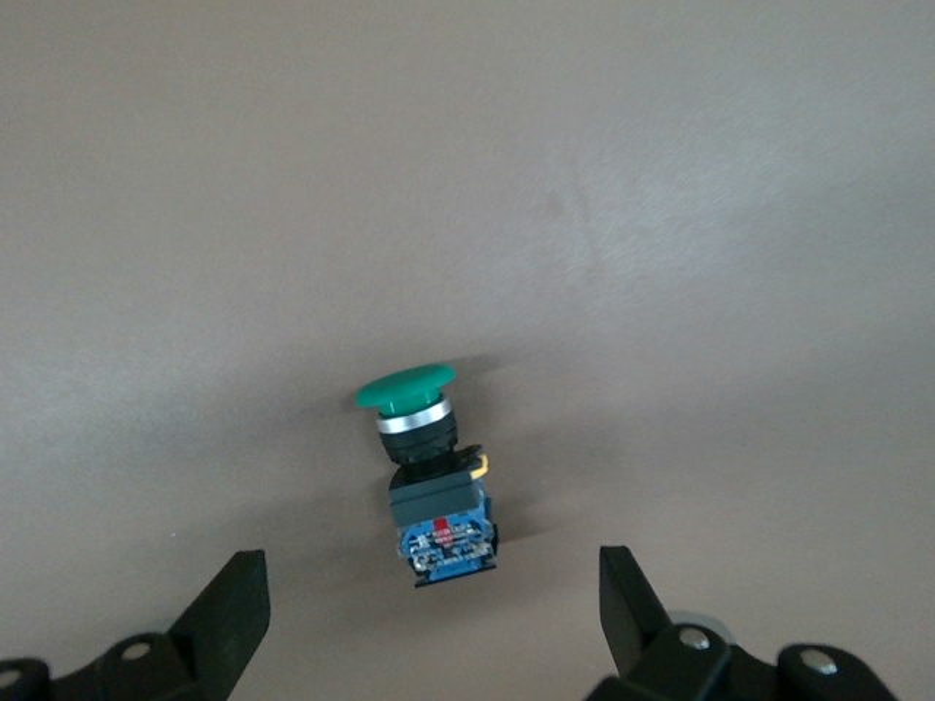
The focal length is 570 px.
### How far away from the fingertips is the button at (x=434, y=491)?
~42 millimetres

